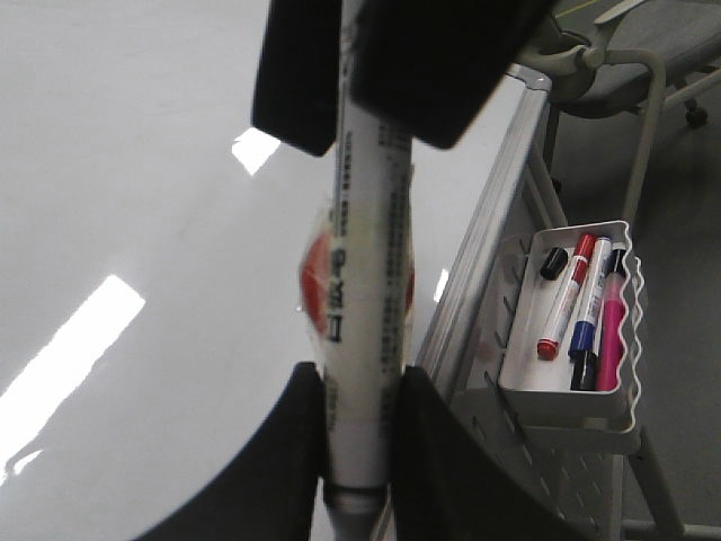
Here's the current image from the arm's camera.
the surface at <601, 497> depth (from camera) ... 598 millimetres
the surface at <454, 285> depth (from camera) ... 297 millimetres
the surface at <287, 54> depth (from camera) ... 135 millimetres
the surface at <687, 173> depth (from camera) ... 1643 millimetres
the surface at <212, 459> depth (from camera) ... 209 millimetres
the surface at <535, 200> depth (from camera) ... 554 millimetres
